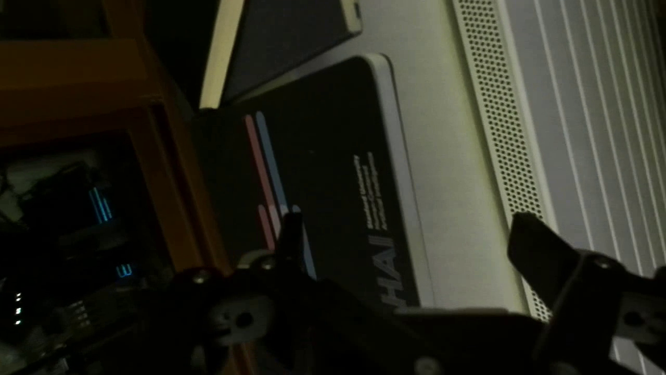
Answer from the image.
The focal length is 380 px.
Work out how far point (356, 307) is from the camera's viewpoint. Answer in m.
Roughly 0.090 meters
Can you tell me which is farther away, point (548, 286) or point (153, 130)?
Point (153, 130)
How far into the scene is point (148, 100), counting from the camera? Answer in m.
Roughly 0.331 meters
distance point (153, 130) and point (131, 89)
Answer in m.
Roughly 0.069 meters
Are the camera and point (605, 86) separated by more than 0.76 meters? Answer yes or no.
No
